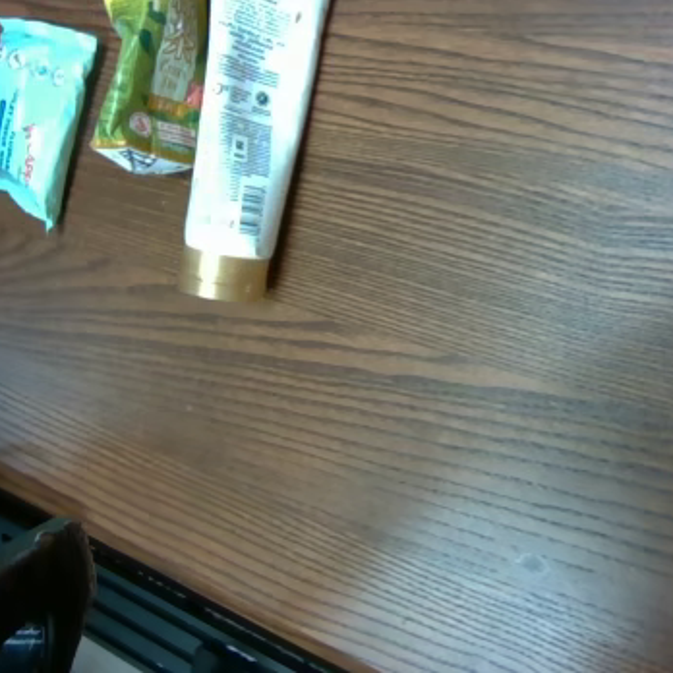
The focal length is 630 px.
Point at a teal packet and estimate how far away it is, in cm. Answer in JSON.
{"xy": [45, 53], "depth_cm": 41.1}
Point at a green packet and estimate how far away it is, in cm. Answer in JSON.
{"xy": [146, 134], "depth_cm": 35.2}
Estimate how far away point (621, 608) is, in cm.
30.6
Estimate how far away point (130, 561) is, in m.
0.439
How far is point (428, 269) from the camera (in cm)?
33.5
